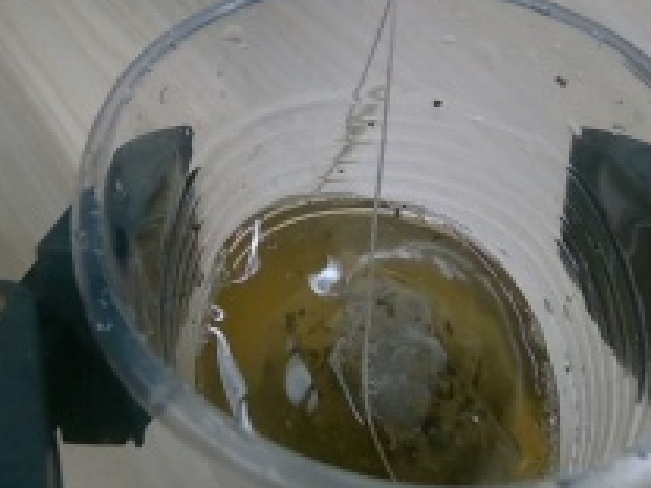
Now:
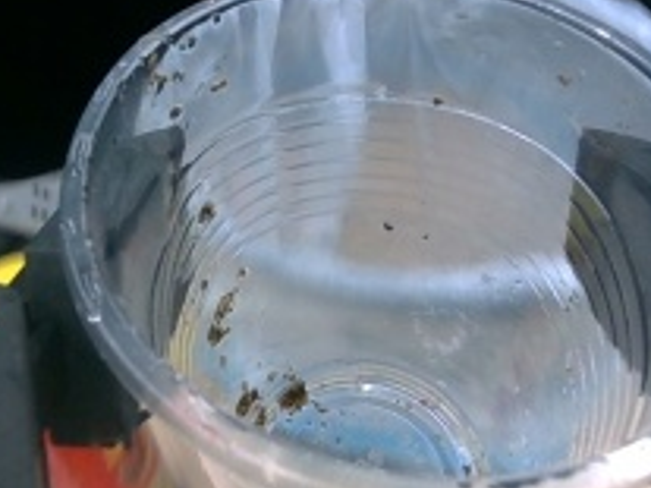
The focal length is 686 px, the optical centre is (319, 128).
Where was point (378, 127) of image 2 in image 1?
moved
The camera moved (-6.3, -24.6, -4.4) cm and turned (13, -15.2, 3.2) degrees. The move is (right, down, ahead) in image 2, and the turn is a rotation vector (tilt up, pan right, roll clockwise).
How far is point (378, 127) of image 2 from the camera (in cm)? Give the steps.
Same point in image 1: it moved, so can't triangulate
Depth by eye ≈ 14.8 cm
